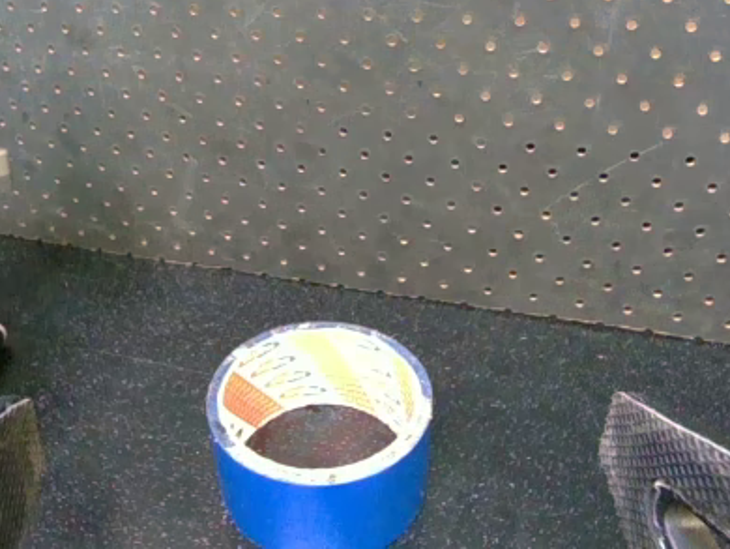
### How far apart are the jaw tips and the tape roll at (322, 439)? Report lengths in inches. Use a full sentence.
From the end effector fingertips to the tape roll at (322, 439) it is 8.3 inches.

